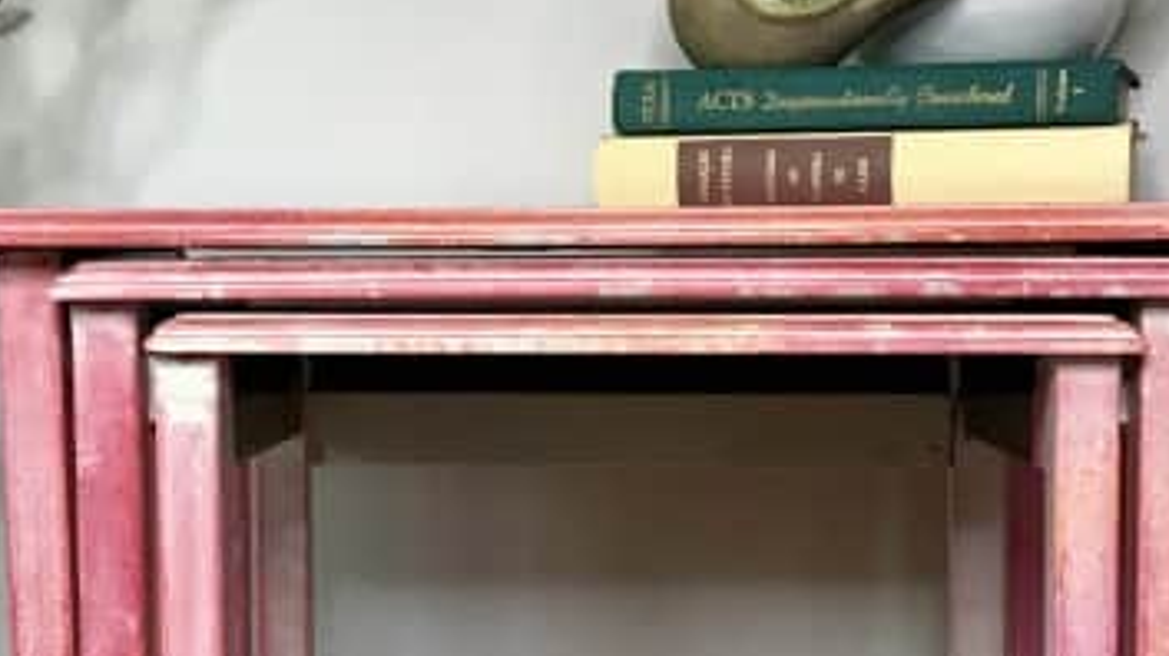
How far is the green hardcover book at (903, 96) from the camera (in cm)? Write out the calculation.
Edge pixels: (608, 106), (1131, 93)
Physical size ≈ 23.7 cm
Size in pixels = √((1131 - 608)² + (106 - 93)²) = 523 px
Focal length ≈ 2480 px
Distance = focal length · physical size / size in pixels = 2480 · 23.7 / 523 = 112.4 cm
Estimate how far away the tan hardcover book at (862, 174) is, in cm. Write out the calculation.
Edge pixels: (592, 177), (1135, 164)
Physical size ≈ 24.2 cm
Size in pixels = √((1135 - 592)² + (177 - 164)²) = 543 px
Distance = focal length · physical size / size in pixels = 2480 · 24.2 / 543 = 110.5 cm
